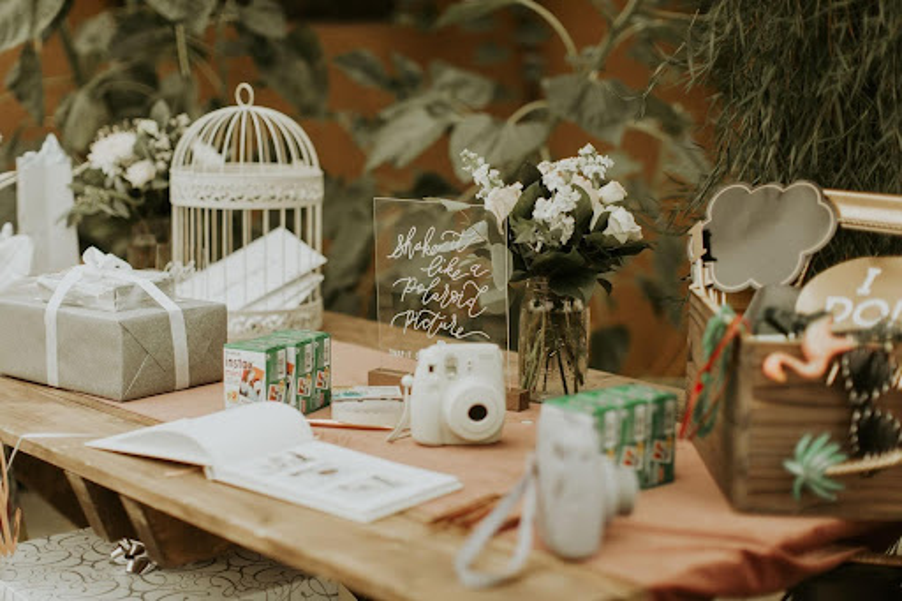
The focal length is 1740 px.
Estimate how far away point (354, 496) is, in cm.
167.0
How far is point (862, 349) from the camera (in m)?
1.644
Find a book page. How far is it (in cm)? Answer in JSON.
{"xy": [339, 480], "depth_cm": 170.9}
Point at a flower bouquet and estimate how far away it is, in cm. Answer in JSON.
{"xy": [559, 256], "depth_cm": 195.6}
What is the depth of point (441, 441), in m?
1.857
